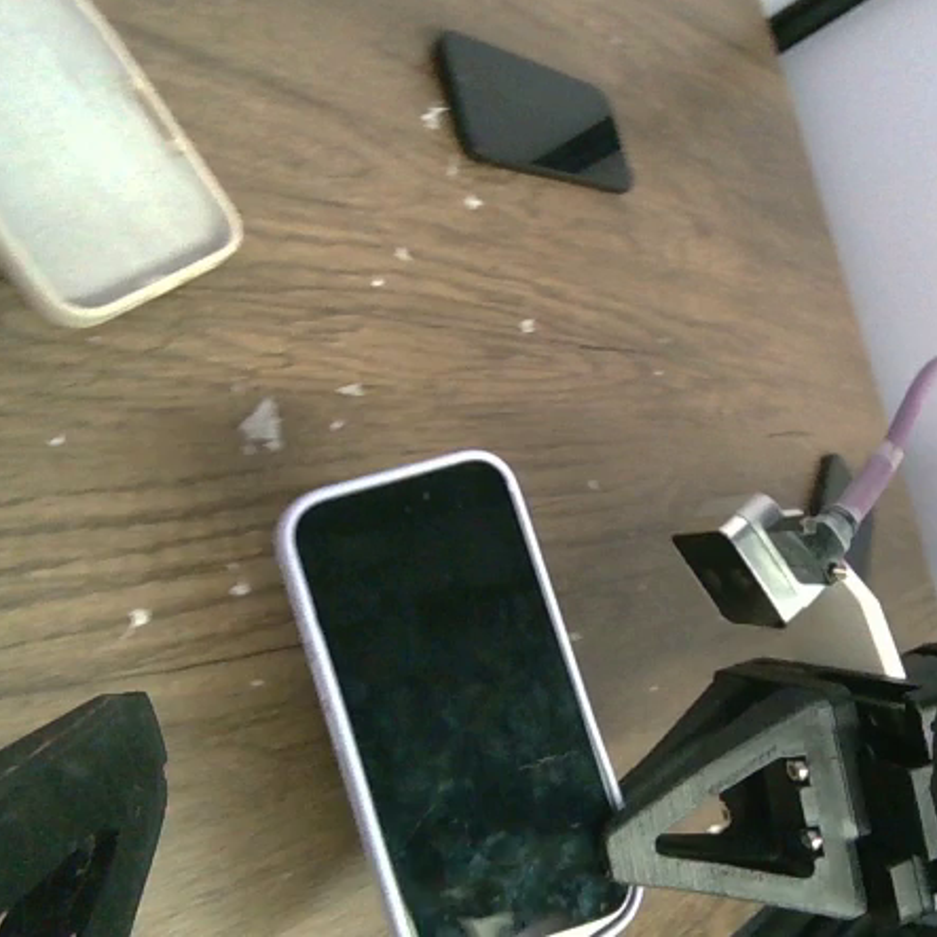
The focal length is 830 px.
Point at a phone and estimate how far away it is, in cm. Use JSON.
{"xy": [451, 686], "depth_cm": 23.7}
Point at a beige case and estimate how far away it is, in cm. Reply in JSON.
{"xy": [49, 134], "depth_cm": 26.1}
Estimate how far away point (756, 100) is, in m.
0.738
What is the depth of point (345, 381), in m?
0.323
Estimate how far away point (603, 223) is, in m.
0.493
